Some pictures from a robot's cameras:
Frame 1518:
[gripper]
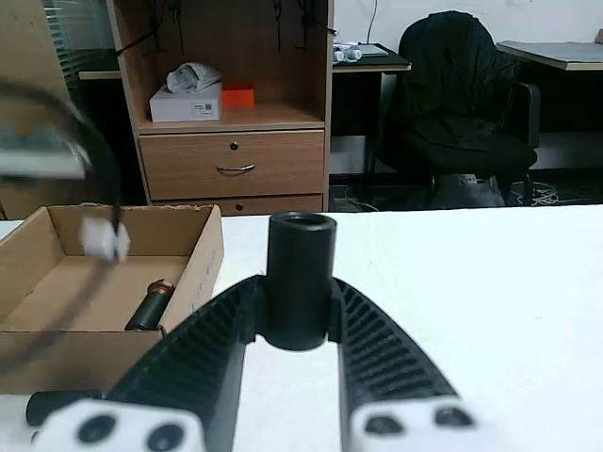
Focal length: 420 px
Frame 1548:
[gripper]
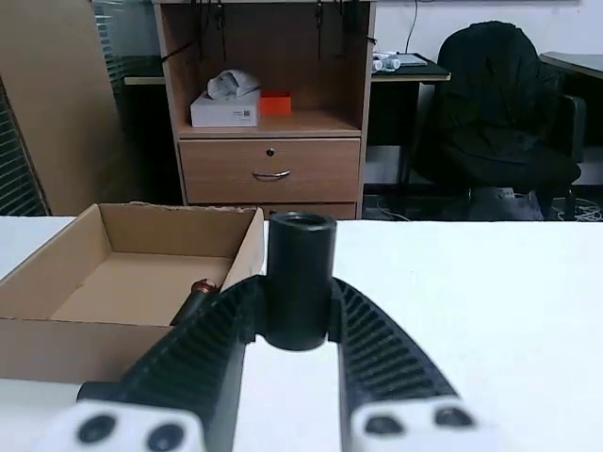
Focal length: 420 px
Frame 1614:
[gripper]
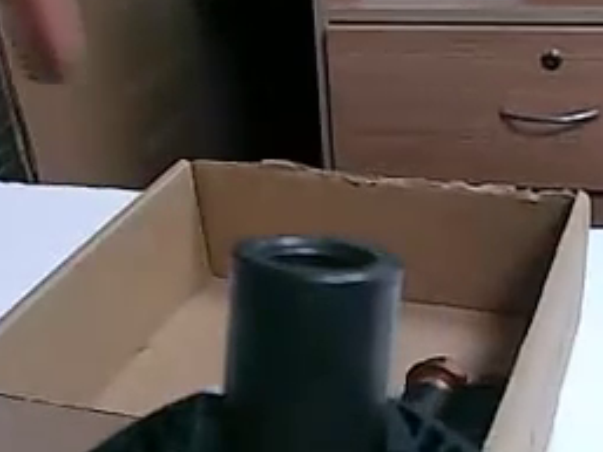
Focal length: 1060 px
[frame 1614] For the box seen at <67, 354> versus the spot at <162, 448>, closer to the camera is the spot at <162, 448>.
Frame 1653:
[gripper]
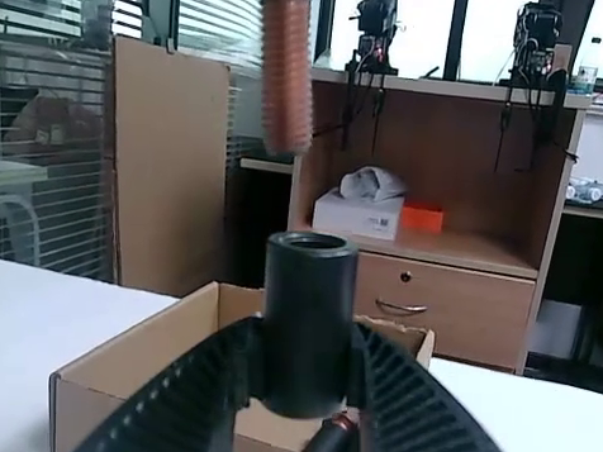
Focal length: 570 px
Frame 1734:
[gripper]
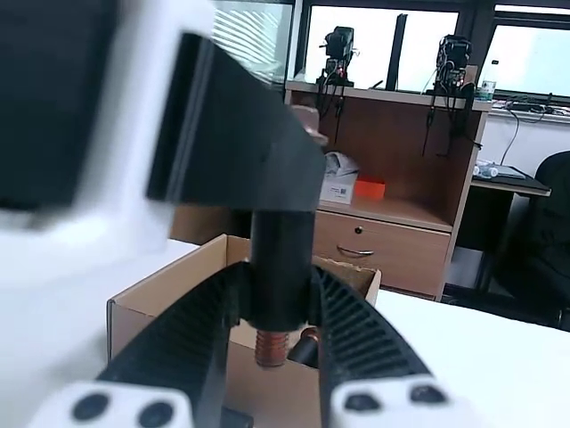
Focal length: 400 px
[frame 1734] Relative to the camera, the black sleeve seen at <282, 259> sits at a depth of 119 mm.
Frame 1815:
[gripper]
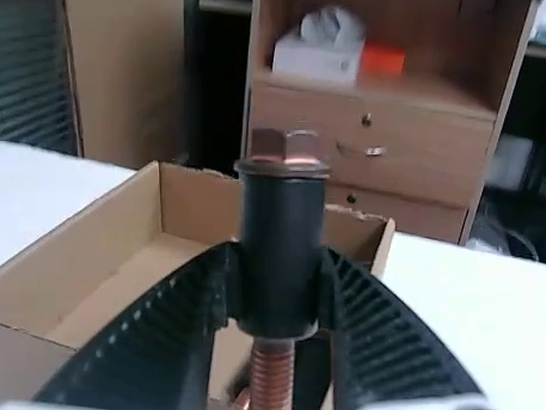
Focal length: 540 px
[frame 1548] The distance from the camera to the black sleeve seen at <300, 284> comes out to 117 mm.
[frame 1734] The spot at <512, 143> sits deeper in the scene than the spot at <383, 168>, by 396 mm.
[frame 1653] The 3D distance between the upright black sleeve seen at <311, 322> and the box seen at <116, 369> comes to 214 mm.
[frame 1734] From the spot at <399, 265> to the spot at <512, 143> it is 1006 mm.
